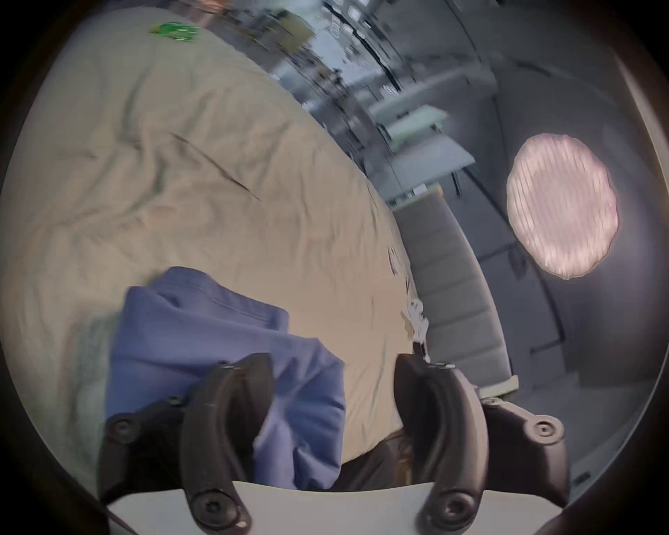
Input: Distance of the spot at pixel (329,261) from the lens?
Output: About 38.5 centimeters.
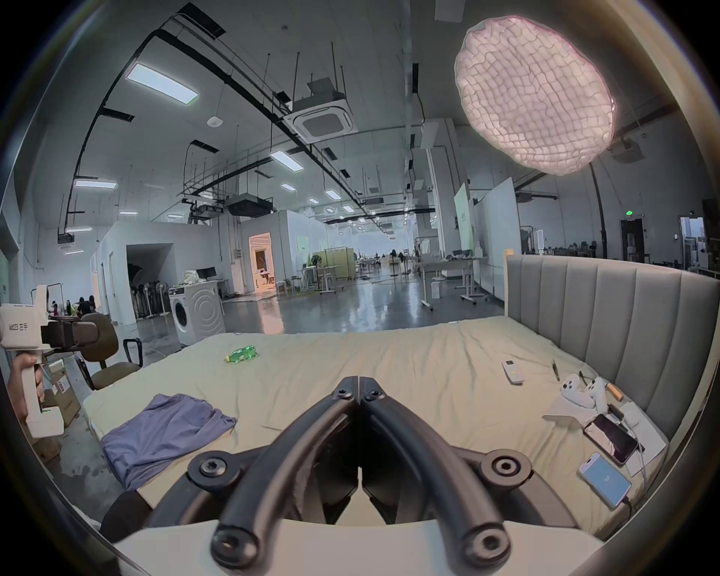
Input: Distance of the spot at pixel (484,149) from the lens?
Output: About 564.0 centimeters.
